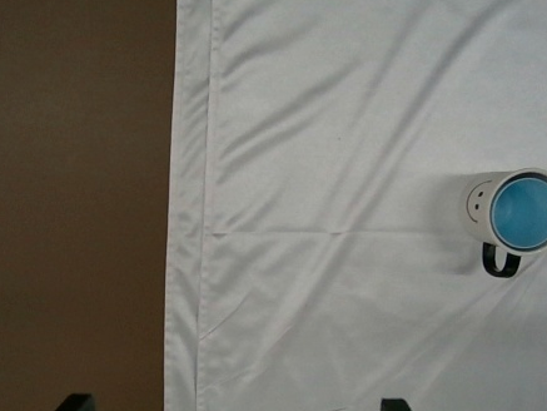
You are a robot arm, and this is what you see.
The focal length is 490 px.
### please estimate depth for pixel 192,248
Pixel 192,248 has a depth from the camera of 24 inches.

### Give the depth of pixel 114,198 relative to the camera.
The camera sees pixel 114,198 at a depth of 23 inches.

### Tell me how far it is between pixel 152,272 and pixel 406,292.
Between pixel 152,272 and pixel 406,292, the distance is 13 inches.

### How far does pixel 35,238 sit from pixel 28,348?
In the real scene, pixel 28,348 and pixel 35,238 are separated by 6 inches, point to point.

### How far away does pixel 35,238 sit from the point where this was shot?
The range from the camera to pixel 35,238 is 23 inches.

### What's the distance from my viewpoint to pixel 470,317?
In camera coordinates, pixel 470,317 has a depth of 24 inches.

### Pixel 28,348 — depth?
Looking through the camera, pixel 28,348 is about 24 inches away.

